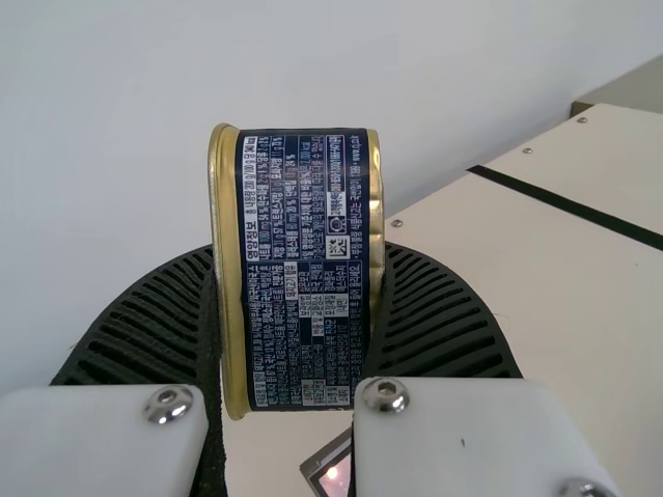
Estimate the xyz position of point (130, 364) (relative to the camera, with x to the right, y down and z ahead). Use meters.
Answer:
(-0.041, 0.024, 0.083)

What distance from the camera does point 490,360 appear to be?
84 mm

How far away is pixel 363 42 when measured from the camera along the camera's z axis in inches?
18.27

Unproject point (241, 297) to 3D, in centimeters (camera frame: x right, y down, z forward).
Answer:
(-2.5, 1.4, 11.3)

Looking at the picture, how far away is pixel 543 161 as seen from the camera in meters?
0.564

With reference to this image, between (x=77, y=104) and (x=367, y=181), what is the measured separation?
0.356 meters

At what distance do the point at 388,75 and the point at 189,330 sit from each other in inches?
18.93

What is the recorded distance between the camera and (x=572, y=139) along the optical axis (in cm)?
59.5

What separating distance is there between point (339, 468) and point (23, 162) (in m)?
0.367

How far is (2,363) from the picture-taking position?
406 millimetres

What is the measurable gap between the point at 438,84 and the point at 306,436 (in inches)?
18.31

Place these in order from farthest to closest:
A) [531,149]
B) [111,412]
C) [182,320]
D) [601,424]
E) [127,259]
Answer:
[531,149], [127,259], [601,424], [182,320], [111,412]

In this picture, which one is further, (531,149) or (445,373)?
(531,149)

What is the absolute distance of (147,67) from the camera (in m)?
0.370

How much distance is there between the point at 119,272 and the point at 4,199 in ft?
0.403

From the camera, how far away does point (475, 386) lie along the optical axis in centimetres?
7.0

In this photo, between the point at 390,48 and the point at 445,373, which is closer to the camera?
the point at 445,373

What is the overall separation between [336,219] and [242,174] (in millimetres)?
28

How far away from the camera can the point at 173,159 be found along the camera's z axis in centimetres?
41.7

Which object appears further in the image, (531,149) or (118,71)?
(531,149)

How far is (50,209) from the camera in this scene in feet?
1.234

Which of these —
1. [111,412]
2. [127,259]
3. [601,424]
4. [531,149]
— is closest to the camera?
[111,412]

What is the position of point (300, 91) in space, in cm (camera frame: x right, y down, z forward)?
(-3.5, -17.7, 45.3)
